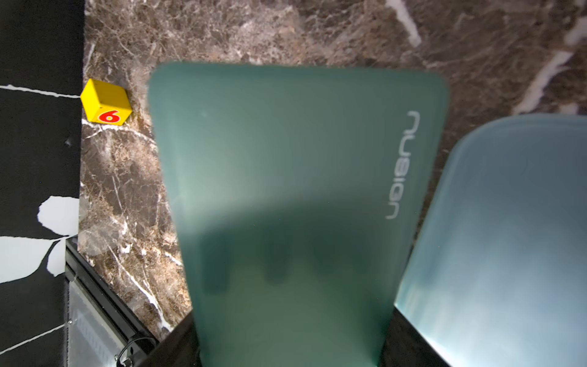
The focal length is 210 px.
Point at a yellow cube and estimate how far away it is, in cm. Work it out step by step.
Location: (107, 101)
Edges: (101, 123), (111, 84)
Span in the image = √((111 - 101)² + (123 - 84)²) = 40 px
Real span ≈ 3.9 cm
Distance = focal length · real span / span in the image = 210 · 3.9 / 40 = 20.5 cm
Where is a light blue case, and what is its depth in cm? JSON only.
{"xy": [508, 223], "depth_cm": 9.5}
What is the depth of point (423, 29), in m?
0.102
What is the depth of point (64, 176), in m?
0.303
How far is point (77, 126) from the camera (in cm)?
29.3
